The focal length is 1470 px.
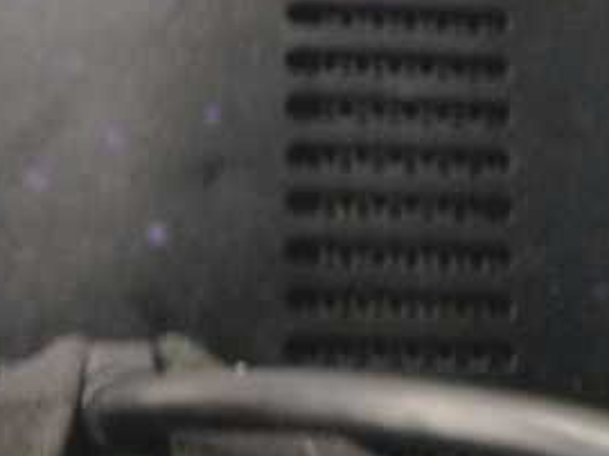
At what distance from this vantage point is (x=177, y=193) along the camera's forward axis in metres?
0.170

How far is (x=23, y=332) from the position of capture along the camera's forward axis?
0.534ft

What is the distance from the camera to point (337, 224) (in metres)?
0.174

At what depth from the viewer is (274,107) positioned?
6.87 inches

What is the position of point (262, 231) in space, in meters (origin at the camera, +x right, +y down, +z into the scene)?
(-0.005, 0.000, 0.171)

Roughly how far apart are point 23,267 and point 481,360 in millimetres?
55

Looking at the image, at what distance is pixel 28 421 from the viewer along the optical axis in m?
0.124

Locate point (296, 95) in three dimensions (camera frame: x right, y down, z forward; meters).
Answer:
(-0.001, -0.016, 0.176)

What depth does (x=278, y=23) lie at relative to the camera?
0.176 metres

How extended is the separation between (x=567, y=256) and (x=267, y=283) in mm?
37

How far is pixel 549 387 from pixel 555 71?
0.125ft

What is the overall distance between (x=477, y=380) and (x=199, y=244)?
0.120ft

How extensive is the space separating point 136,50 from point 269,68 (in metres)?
0.016

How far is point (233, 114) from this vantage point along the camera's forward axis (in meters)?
0.173

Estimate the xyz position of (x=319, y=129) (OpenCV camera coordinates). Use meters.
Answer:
(0.002, -0.011, 0.175)

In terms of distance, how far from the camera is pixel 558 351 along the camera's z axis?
178 mm

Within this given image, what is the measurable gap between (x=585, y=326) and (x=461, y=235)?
18 mm

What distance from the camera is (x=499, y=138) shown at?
18.0 cm
